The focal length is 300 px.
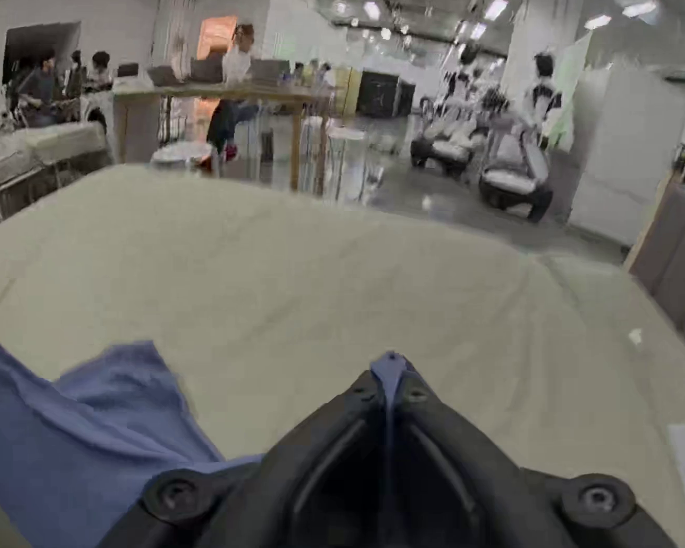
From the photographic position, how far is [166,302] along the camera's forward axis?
1.420ft

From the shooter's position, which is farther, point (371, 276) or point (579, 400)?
point (371, 276)

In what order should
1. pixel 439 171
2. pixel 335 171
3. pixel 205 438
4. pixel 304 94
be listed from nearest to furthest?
pixel 205 438 → pixel 304 94 → pixel 335 171 → pixel 439 171

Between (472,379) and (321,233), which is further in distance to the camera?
(321,233)

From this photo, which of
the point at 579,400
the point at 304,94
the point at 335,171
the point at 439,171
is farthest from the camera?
the point at 439,171

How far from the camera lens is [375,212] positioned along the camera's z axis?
817 mm

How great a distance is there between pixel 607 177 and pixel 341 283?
2921 millimetres

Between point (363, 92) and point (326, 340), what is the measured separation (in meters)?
7.974

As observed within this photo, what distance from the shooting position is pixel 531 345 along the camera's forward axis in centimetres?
42.8

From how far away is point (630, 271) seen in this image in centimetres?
66.6

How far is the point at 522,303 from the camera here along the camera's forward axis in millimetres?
522

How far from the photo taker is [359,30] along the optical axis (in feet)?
20.259

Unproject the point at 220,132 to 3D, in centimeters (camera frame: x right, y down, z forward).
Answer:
(-105.7, -112.4, 217.7)

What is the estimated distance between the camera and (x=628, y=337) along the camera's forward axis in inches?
16.77

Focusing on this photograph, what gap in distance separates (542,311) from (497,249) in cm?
24.9

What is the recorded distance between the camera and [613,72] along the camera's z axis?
1385 mm

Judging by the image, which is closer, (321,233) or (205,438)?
(205,438)

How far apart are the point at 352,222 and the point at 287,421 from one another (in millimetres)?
531

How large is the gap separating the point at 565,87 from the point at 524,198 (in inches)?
61.36

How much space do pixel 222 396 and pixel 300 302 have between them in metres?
0.201

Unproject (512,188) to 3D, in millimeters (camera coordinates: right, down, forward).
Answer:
(1474, -734, 2222)

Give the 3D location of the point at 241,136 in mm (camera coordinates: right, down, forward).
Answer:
(-944, -1189, 2388)

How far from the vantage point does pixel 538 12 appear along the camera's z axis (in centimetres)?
295.3
